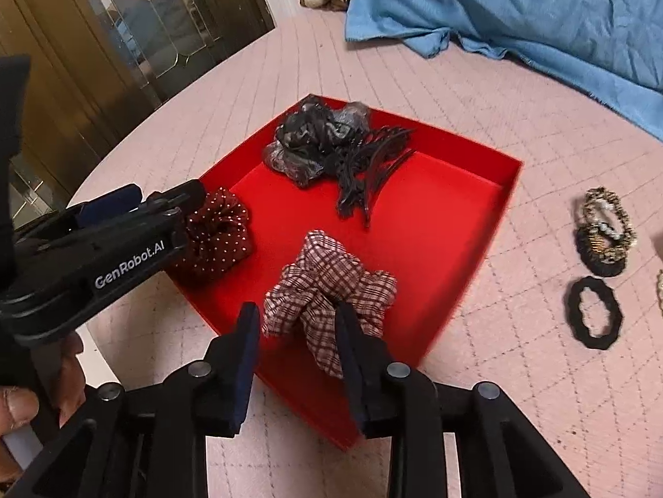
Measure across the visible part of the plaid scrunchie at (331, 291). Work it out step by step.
True size ≈ 5.8 cm
Opposite edges: (306, 343), (359, 259)
Size in the image = √((359 − 306)² + (343 − 259)²) = 99 px
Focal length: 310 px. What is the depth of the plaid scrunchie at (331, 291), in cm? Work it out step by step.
Distance = focal length × true size ÷ size in the image = 310 × 5.8 ÷ 99 = 18.2 cm
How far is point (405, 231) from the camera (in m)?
0.22
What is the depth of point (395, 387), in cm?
6.9
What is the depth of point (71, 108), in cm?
66.4
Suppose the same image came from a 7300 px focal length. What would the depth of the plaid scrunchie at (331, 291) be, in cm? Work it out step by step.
Distance = focal length × true size ÷ size in the image = 7300 × 5.8 ÷ 99 = 427.7 cm
